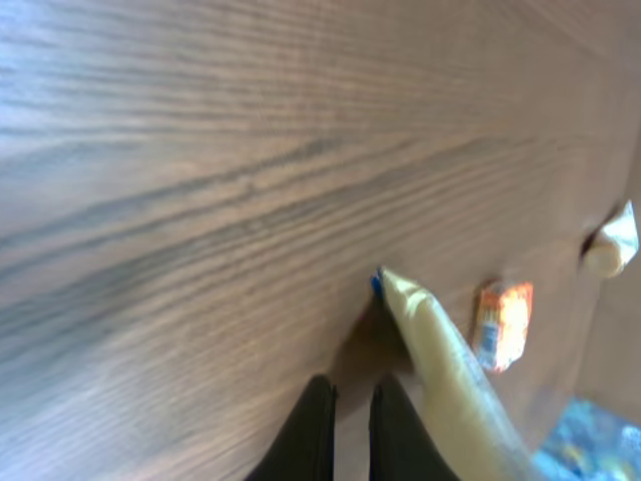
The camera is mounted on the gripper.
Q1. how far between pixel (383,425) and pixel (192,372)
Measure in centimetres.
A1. Roughly 13.1 cm.

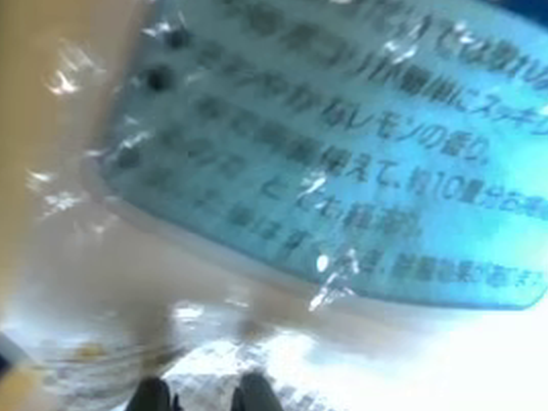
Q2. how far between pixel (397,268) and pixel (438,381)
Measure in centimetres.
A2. Roughly 3.8 cm.

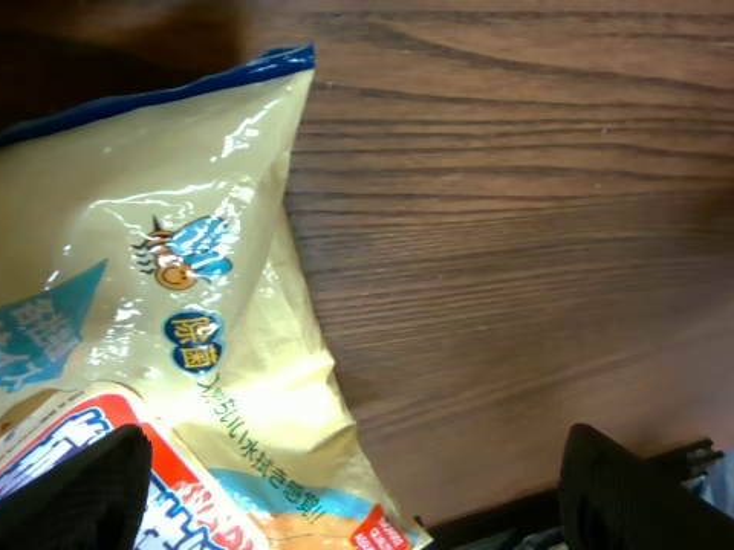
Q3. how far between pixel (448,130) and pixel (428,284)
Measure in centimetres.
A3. Roughly 6.1 cm.

